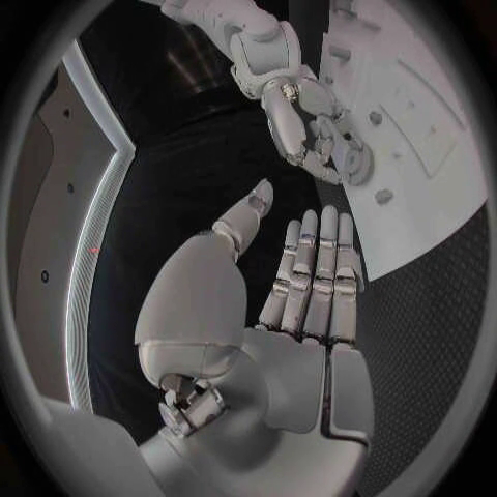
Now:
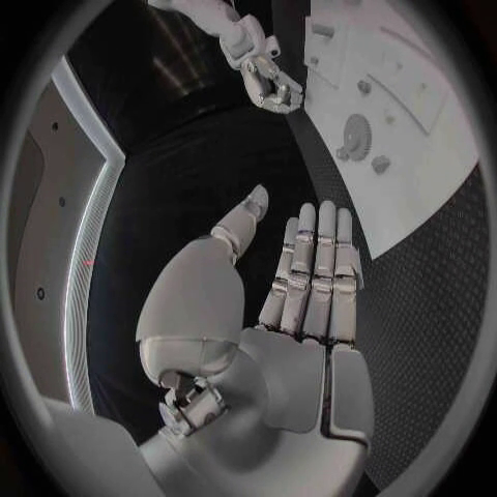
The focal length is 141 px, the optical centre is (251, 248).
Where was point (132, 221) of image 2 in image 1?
[139, 213]
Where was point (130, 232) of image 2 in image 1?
[137, 224]
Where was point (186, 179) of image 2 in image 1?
[195, 177]
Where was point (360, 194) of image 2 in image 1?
[361, 219]
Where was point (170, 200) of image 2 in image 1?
[178, 196]
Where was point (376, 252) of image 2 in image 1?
[374, 275]
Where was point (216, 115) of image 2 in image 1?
[228, 115]
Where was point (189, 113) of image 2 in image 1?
[201, 111]
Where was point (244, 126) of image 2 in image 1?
[255, 129]
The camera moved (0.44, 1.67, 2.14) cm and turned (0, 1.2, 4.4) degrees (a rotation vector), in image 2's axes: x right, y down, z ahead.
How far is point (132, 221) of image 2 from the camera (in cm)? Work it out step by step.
Same point in image 1: (139, 213)
Lens distortion: too large to triangulate
Depth by eye ≈ 84.6 cm
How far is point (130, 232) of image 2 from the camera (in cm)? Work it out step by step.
Same point in image 1: (137, 224)
Lens distortion: too large to triangulate
Depth by eye ≈ 80.8 cm
